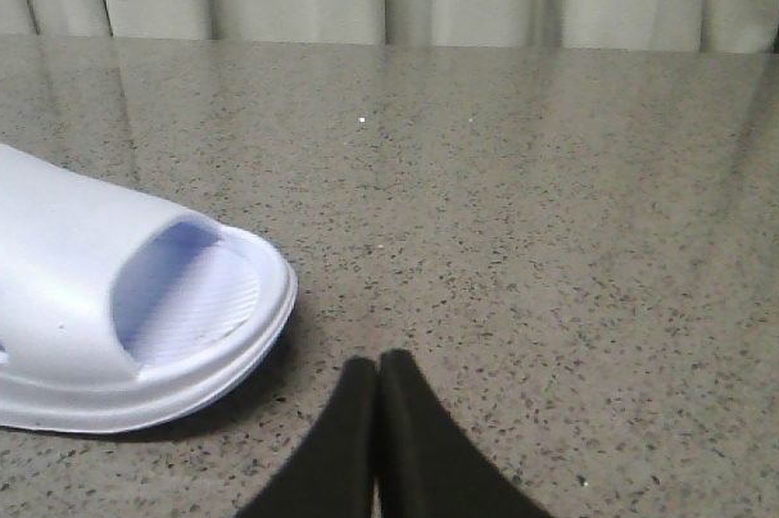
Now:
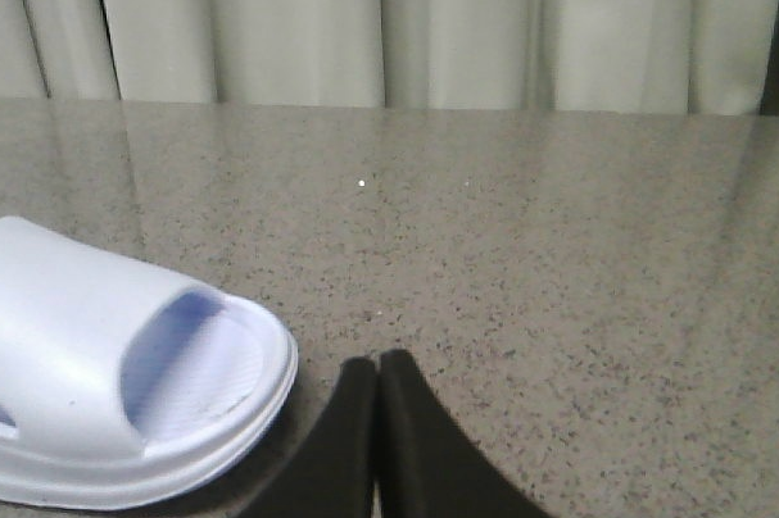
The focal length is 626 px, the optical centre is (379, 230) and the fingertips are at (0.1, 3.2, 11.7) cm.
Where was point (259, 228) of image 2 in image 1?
[257, 164]
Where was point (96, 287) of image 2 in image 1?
[86, 215]
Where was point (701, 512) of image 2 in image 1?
[708, 437]
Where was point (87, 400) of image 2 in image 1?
[78, 326]
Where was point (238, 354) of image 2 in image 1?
[236, 283]
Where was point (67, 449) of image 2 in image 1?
[59, 374]
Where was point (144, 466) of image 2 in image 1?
[138, 390]
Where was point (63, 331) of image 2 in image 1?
[52, 258]
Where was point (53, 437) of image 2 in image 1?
[44, 362]
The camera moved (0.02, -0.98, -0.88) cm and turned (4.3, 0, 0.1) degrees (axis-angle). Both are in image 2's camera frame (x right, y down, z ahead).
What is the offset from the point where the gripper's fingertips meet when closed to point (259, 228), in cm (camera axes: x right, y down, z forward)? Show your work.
Match in image 1: (257, 164)
Lens distortion: small
Corrected for the turn = (257, 164) rotated by (-4.3, 0, -0.1) degrees = (258, 211)
Parallax in y = 211 - 228 = -17 px
Pixels from centre = 211 - 230 = -19 px
Depth = (focal length × move down - pixels from centre × move ahead) / parallax = (626 × (-0.98) - (-19) × (-0.88)) / (-17) = (-613.48 - 16.72) / (-17) = -630.2 / (-17) = 37.1 cm
Right of the camera = (x - centre x) × depth / focal length = (259 - 379) × 37.1 / 626 = -7.1 cm
Down from the camera = (y - centre y) × depth / focal length = (228 - 230) × 37.1 / 626 = -0.1 cm
From the fingertips = (right, down, depth) - fingertips = (-7.1, -0.1, 37.1) - (0.1, 3.2, 11.7) = (-7.2, -3.3, 25.4) cm
Between the fingers? no
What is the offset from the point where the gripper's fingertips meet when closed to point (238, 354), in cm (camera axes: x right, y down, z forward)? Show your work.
Match in image 1: (236, 283)
Lens distortion: small
Corrected for the turn = (236, 283) rotated by (-4.3, 0, -0.1) degrees = (235, 331)
Parallax in y = 331 - 354 = -23 px
Pixels from centre = 331 - 230 = 101 px
Depth = (focal length × move down - pixels from centre × move ahead) / parallax = (626 × (-0.98) - 101 × (-0.88)) / (-23) = (-613.48 - (-88.88)) / (-23) = -524.6 / (-23) = 22.8 cm
Right of the camera = (x - centre x) × depth / focal length = (238 - 379) × 22.8 / 626 = -5.1 cm
Down from the camera = (y - centre y) × depth / focal length = (354 - 230) × 22.8 / 626 = 4.5 cm
From the fingertips = (right, down, depth) - fingertips = (-5.1, 4.5, 22.8) - (0.1, 3.2, 11.7) = (-5.2, 1.3, 11.1) cm
Between the fingers? no
